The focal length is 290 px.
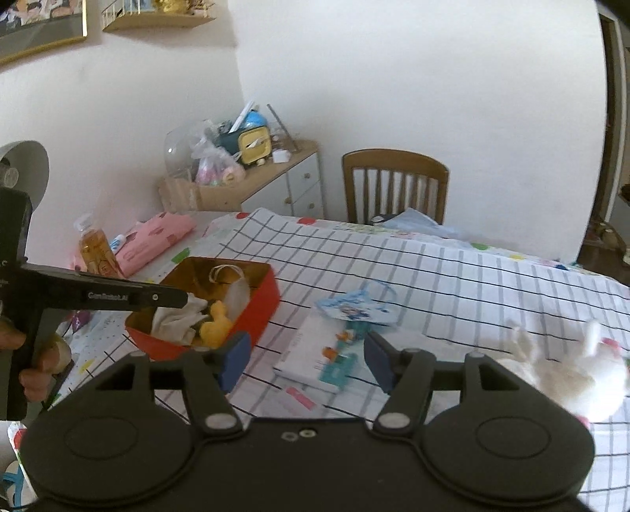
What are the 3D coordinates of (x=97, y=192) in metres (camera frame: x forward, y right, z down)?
(0.688, -0.632, -0.230)

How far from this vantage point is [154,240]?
67.5 centimetres

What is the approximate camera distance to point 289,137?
115.9 cm

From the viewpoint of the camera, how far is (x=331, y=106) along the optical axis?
109.1 centimetres

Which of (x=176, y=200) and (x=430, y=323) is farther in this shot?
(x=176, y=200)

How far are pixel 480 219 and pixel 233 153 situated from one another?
3.419ft

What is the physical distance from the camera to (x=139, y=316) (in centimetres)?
39.3

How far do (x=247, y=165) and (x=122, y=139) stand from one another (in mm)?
482

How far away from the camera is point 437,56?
79.6 cm

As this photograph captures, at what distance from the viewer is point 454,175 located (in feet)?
3.446

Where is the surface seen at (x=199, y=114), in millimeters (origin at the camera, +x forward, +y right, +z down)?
(987, -435, -612)

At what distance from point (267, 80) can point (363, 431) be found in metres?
1.390

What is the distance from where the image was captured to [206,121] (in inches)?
34.86

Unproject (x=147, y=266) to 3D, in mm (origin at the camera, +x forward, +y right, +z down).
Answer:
(610, -376, -7)

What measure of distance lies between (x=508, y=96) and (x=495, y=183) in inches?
14.55

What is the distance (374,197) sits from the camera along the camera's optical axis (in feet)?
3.987

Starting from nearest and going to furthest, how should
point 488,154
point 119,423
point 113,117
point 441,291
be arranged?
point 119,423 → point 441,291 → point 113,117 → point 488,154

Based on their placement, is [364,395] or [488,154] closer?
[364,395]

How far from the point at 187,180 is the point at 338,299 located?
0.617 metres

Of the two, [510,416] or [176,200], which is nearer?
[510,416]

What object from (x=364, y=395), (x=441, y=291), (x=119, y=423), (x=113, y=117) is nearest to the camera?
(x=119, y=423)

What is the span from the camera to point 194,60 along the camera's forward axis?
34.48 inches

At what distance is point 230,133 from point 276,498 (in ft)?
3.816
